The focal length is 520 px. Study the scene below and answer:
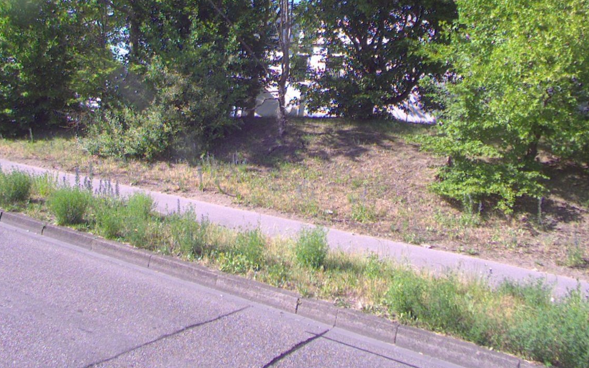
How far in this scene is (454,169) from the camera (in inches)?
422

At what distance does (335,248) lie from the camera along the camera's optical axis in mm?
7858

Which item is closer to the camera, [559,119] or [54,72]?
[559,119]

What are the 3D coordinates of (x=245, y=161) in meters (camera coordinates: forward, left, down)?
(12.94, 1.25, -0.55)

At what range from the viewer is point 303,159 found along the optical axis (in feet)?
43.1

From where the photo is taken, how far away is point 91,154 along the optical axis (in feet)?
47.0

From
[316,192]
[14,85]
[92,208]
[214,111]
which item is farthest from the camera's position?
[14,85]

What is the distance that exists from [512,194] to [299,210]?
384 centimetres

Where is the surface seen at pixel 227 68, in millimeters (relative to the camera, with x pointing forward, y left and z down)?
(15038, 1995, -3306)

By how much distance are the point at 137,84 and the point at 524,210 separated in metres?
10.6

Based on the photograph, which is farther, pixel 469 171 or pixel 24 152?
pixel 24 152

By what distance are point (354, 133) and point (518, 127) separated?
17.2ft

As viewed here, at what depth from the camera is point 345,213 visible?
33.9 ft

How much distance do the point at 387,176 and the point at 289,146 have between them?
304cm

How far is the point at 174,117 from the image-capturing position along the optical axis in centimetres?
1323

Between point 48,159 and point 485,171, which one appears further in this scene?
point 48,159

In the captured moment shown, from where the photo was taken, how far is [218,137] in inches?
558

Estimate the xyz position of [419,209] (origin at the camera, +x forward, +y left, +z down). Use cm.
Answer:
(1047, -243, 48)

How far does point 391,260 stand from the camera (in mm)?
6669

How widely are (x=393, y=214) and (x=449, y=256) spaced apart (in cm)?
208

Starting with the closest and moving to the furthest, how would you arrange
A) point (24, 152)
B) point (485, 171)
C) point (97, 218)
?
point (97, 218) → point (485, 171) → point (24, 152)

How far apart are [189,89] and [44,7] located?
757 centimetres

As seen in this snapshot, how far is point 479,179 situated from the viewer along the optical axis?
33.9 ft
